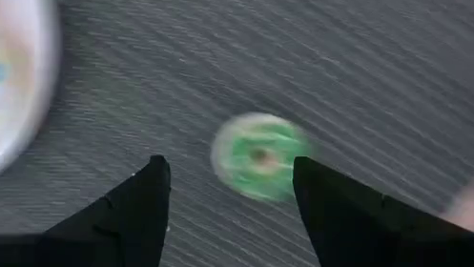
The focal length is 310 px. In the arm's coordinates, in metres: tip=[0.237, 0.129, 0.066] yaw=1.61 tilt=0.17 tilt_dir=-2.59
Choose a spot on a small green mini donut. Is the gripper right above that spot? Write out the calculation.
Small green mini donut: pixel (260, 142)
Spot straight below the gripper: (232, 119)
Error right in the picture ≈ 0.016 m
Error up in the picture ≈ -0.010 m
Picture right, in the arm's axes = (cos(yaw), sin(yaw)) = (cos(1.61), sin(1.61)) = (-0.039, 0.999)
Picture up, in the arm's axes = (-sin(yaw), cos(yaw)) = (-0.999, -0.039)
Move = error right × picture right + error up × picture up = 0.016 × (-0.039, 0.999) + (-0.010) × (-0.999, -0.039) = (0.009, 0.016) m
Goal = tip + move = (0.237, 0.129) + (0.009, 0.016) = (0.246, 0.145) m
Distance to move = √(0.009² + 0.016²) = 0.018 m
Lined up (within 0.02 m)? 0.018 < 0.02, so yes
